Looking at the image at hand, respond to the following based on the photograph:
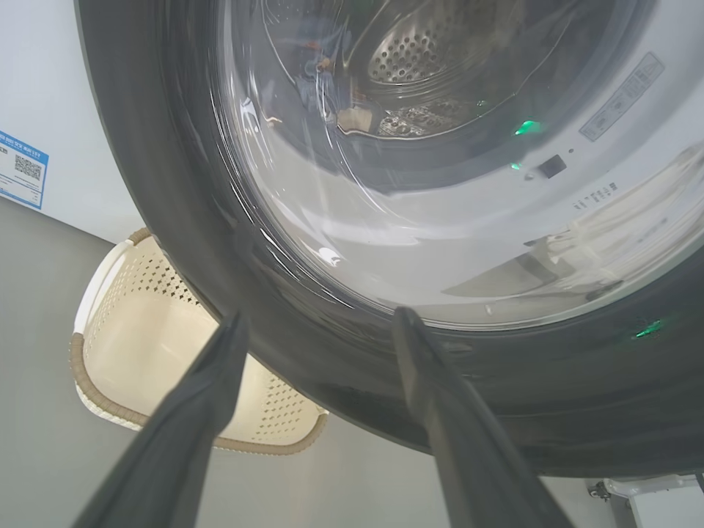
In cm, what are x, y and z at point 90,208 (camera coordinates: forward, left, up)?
(40.0, 30.8, 6.5)

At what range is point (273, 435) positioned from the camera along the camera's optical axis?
428mm

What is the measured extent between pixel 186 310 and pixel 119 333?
92 mm

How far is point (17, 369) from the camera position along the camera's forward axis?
0.342 meters

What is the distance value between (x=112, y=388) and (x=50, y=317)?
0.348 ft

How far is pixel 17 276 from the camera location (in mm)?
374

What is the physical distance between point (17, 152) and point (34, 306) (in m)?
0.169

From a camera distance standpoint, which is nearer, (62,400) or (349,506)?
(62,400)

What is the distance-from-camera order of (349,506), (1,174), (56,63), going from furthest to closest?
(349,506) → (1,174) → (56,63)

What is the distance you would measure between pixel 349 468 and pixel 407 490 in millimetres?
133

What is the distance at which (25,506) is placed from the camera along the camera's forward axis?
30.2 centimetres

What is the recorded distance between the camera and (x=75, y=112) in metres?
0.298

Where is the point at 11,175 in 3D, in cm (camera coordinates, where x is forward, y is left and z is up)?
(35.7, 37.2, 9.6)

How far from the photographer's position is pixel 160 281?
45.7 cm

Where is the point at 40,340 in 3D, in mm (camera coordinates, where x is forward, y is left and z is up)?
(365, 338, -84)

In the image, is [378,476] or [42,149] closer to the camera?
[42,149]

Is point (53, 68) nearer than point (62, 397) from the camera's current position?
Yes

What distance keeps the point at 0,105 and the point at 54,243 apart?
0.181m

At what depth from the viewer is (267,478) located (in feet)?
1.541

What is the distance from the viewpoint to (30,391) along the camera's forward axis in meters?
0.342

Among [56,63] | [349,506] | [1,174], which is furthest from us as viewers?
[349,506]

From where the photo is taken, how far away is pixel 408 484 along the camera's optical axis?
627 mm

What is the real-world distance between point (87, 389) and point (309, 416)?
23.7 centimetres
